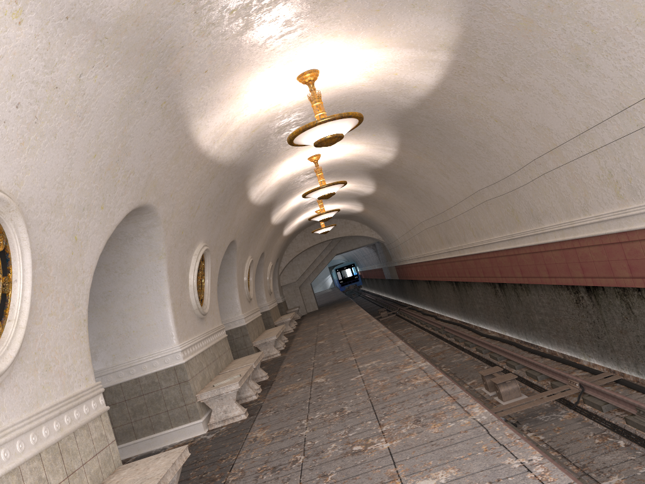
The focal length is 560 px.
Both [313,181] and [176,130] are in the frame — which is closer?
[176,130]

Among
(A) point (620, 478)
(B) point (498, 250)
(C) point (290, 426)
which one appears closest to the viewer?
(A) point (620, 478)

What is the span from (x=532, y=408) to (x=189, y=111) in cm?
608

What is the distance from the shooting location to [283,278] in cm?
2699

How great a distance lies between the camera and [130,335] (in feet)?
24.7

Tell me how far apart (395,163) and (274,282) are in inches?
547

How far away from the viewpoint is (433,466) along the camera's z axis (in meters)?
3.95

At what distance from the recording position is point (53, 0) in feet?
10.4

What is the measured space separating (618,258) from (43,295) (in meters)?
6.19

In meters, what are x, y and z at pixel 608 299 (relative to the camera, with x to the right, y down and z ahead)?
(3.83, 0.76, 7.49)

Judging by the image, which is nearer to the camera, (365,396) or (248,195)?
(365,396)

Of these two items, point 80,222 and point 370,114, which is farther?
point 370,114

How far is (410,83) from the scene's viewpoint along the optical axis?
25.3ft

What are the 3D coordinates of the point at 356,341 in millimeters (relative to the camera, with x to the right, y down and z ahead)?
(709, 2101, 11754)

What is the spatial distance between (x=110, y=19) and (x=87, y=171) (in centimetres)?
130

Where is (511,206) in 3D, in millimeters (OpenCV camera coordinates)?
(3196, -601, 9432)

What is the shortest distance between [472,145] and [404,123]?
1252mm

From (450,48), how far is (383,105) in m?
2.48

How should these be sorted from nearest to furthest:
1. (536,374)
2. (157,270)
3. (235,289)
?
(157,270), (536,374), (235,289)

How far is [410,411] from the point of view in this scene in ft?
17.9

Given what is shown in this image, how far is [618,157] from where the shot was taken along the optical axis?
19.5 feet

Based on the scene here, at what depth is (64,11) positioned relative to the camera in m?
3.31

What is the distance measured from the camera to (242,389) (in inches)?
348
